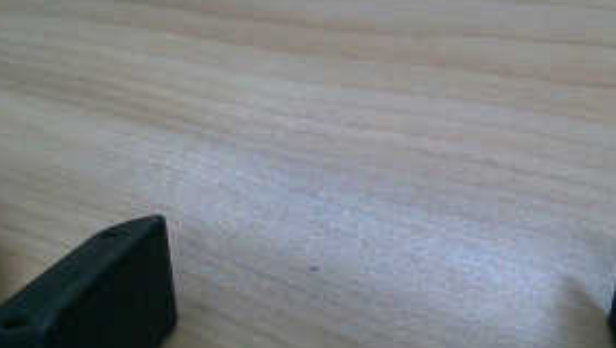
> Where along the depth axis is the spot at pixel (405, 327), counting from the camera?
10.1 centimeters
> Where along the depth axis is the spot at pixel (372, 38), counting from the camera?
14.9 centimeters
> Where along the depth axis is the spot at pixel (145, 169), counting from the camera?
12.9 centimeters
